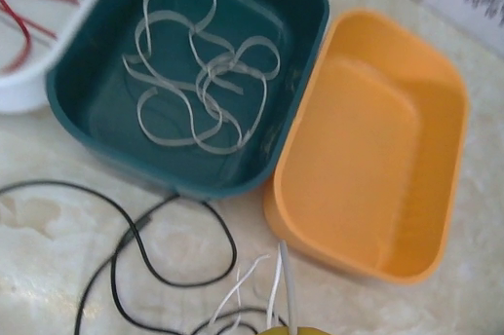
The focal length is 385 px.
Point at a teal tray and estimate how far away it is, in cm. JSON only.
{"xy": [302, 24], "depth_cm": 37.0}
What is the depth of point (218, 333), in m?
0.305
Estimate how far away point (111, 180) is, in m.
0.303
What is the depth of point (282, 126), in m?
0.299
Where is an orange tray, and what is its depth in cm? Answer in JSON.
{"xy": [375, 152], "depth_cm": 40.4}
